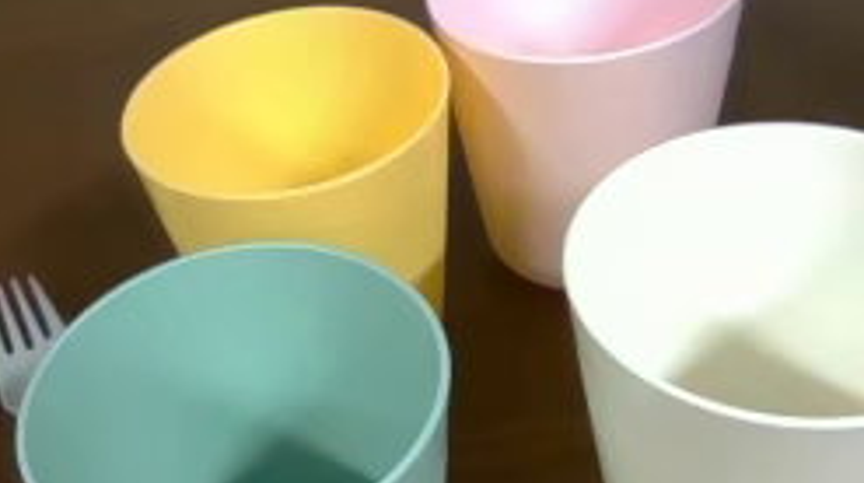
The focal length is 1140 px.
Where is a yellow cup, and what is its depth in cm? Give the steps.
Location: (288, 113)
Edges: (130, 98), (445, 167)
Size in pixels = sqrt((445 - 130)^2 + (167 - 98)^2) = 322 px
Physical size: about 7.8 cm
Depth = focal length * physical size / size in pixels = 1140 * 7.8 / 322 = 27.6 cm
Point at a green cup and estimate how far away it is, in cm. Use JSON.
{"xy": [232, 414], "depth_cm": 25.1}
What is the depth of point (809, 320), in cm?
23.7
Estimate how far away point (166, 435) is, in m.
0.24
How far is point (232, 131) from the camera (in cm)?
29.5
